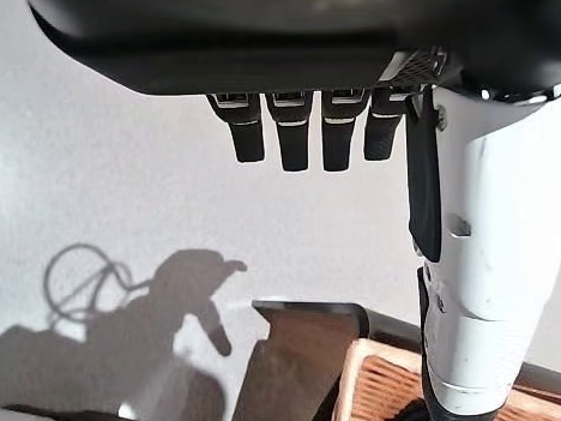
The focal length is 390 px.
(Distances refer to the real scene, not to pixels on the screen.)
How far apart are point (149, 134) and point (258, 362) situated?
1.229ft

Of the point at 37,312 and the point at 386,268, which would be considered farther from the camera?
the point at 386,268

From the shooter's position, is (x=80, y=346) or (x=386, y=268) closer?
(x=80, y=346)

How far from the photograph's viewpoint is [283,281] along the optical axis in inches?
23.80

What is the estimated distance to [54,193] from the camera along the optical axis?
0.536 m

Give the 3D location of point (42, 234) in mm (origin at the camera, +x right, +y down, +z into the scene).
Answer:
(-296, 29, 514)

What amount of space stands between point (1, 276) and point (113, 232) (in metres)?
0.126

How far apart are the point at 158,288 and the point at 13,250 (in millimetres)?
174

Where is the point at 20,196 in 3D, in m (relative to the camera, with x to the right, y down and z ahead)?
(-0.329, -0.019, 0.523)

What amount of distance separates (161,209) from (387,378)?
0.417 metres

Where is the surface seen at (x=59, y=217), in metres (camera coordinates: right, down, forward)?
(-0.284, 0.008, 0.527)

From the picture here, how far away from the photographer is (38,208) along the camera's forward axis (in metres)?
0.524

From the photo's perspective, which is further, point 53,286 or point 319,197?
point 319,197

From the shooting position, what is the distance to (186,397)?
0.502 metres

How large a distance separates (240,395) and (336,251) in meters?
0.262

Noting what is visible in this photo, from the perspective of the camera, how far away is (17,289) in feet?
1.593

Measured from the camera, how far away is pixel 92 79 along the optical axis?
610mm

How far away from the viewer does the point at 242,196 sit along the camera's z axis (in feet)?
2.073

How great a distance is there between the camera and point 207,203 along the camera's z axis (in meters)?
0.607

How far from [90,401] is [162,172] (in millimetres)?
305

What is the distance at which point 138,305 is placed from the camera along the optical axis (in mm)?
522
